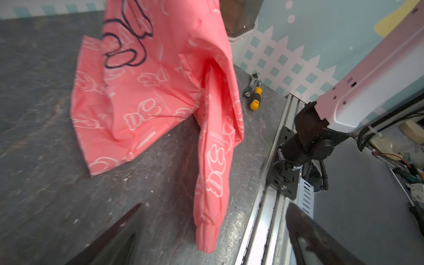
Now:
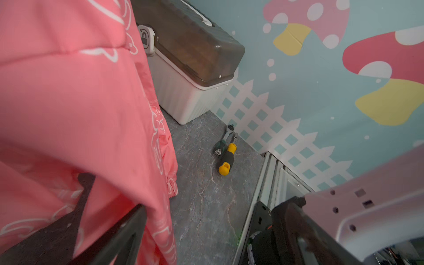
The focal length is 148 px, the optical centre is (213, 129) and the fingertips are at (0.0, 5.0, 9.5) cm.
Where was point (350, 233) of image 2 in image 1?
[342, 106]
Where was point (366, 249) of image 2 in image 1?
[354, 116]
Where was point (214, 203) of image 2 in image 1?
[250, 127]
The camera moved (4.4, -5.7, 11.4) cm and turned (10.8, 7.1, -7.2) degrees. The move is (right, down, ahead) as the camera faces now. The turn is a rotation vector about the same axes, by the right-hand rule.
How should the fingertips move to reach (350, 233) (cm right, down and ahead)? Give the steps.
Match in image 1: (342, 106)
Lens distortion: small, but non-square pixels can throw off triangulation
Depth by eye ≈ 14.8 cm
Right of the camera ≈ 13.7 cm
Down from the camera ≈ 9.8 cm
From the fingertips = (right, down, depth) - fingertips = (13.7, 9.8, 14.8) - (0.0, 5.0, 9.5) = (13.7, 4.8, 5.3) cm
Would closing now pinch that exact spot? no
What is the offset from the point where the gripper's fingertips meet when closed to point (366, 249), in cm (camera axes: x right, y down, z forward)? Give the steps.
Match in image 1: (354, 116)
Lens distortion: small, but non-square pixels can throw off triangulation
Depth by eye ≈ 14.5 cm
Right of the camera ≈ 15.0 cm
Down from the camera ≈ 11.0 cm
From the fingertips = (right, down, depth) - fingertips = (15.0, 11.0, 14.5) - (0.0, 5.0, 9.5) = (15.0, 6.0, 5.0) cm
Would closing now pinch that exact spot? no
